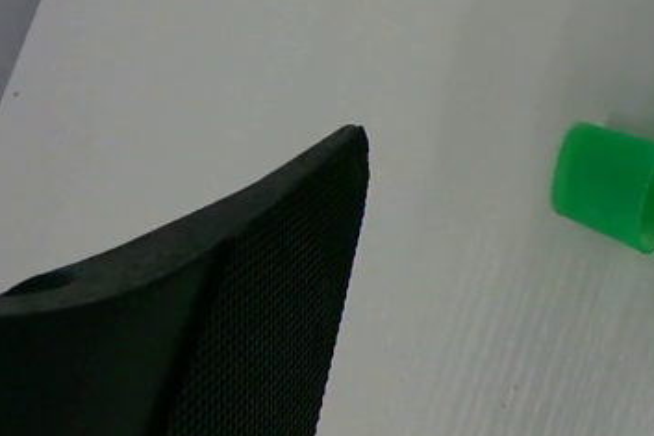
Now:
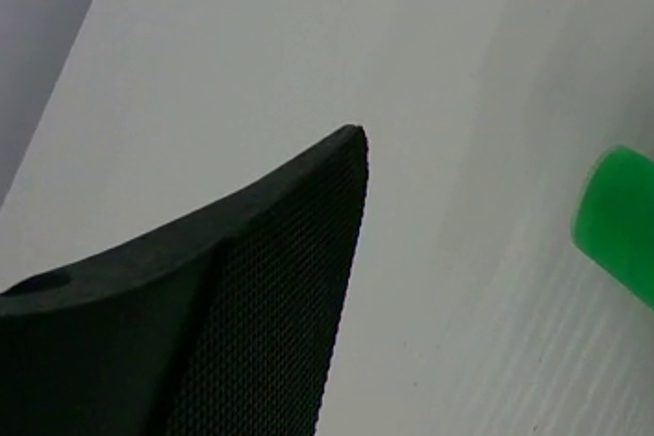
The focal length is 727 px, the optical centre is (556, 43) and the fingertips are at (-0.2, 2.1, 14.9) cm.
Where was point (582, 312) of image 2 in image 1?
[558, 267]
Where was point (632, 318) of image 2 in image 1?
[607, 258]
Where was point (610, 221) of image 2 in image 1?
[580, 184]
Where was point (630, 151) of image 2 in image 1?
[590, 124]
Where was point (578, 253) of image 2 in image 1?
[554, 214]
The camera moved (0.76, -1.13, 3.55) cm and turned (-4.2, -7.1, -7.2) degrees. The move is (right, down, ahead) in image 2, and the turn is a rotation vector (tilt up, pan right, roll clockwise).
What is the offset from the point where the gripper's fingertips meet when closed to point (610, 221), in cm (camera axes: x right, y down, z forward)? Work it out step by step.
Match in image 1: (580, 184)
Lens distortion: small
Without the rotation = (580, 184) rotated by (4.2, 7.1, 7.2) degrees = (655, 138)
Shift in y = 138 - 221 = -83 px
Pixels from centre = 138 - 43 = 95 px
Depth = (focal length · move down - pixels from centre · move ahead) / shift = (727 · (-1.13) - 95 · 3.55) / (-83) = (-821.51 - 337.25) / (-83) = -1158.76 / (-83) = 14.0 cm
Right of the camera = (x - centre x) · depth / focal length = (610 - 556) · 14.0 / 727 = 1.0 cm
Down from the camera = (y - centre y) · depth / focal length = (221 - 43) · 14.0 / 727 = 3.4 cm
From the fingertips = (right, down, depth) - fingertips = (1.0, 3.4, 14.0) - (-0.2, 2.1, 14.9) = (1.2, 1.3, -0.9) cm
Between the fingers? yes
